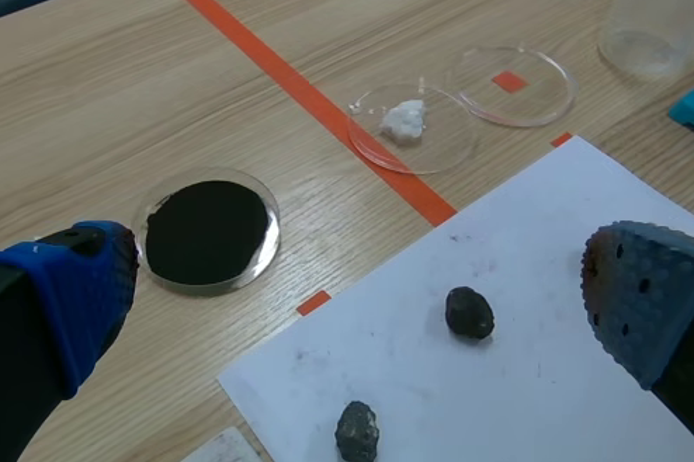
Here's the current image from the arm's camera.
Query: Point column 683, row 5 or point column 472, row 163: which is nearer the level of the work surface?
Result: point column 472, row 163
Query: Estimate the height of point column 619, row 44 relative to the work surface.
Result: approximately 0.7 inches
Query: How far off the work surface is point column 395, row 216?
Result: approximately 0.0 inches
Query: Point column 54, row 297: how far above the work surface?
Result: approximately 7.8 inches
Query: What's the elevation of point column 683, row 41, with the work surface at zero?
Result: approximately 1.3 inches
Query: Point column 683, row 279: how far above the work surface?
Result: approximately 7.9 inches
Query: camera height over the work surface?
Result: approximately 10.7 inches
